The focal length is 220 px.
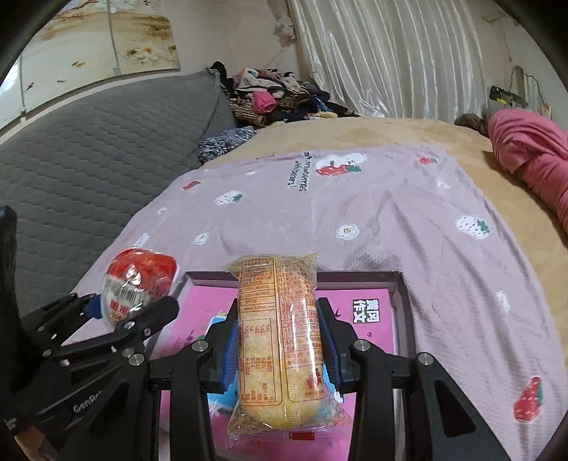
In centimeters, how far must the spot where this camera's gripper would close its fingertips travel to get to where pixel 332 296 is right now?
14.7

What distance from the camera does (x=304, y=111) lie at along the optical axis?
1.424 metres

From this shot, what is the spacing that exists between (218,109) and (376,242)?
55.35 inches

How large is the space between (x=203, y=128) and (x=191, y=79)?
16.83 inches

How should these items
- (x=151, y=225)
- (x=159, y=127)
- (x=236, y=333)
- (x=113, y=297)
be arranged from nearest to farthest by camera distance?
1. (x=236, y=333)
2. (x=113, y=297)
3. (x=151, y=225)
4. (x=159, y=127)

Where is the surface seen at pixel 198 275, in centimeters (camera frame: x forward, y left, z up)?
(31.6, 12.9, -4.3)

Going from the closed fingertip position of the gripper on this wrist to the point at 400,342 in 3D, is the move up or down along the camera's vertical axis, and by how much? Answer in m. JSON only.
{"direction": "down", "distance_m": 0.064}

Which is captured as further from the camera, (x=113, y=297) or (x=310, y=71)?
(x=310, y=71)

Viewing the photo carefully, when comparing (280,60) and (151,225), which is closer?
(151,225)

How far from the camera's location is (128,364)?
57mm

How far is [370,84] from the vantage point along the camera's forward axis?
5.193ft

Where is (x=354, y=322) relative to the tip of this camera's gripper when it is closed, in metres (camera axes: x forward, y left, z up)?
(0.098, -0.081, -0.049)

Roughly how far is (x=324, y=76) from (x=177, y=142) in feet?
5.672

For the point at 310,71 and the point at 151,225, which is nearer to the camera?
the point at 151,225

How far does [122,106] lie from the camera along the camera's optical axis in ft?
1.929

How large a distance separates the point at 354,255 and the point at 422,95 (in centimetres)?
247.9

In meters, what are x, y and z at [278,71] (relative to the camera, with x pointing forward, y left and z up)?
(1.779, 0.042, 1.900)

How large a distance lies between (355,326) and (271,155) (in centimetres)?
64.4

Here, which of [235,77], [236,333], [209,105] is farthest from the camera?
[235,77]

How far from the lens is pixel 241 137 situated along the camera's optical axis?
109.7 cm

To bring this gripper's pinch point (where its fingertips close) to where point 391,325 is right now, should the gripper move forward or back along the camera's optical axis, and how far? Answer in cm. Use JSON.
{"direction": "forward", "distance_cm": 8.2}

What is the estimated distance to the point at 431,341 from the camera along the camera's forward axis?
17.8 cm

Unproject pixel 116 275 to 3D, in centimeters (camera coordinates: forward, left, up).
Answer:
(12.3, 12.0, -2.0)

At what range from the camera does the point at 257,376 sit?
8.0 centimetres

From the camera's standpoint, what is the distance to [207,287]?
31.9 cm

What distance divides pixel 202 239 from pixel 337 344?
381mm

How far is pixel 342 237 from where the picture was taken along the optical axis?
325 mm
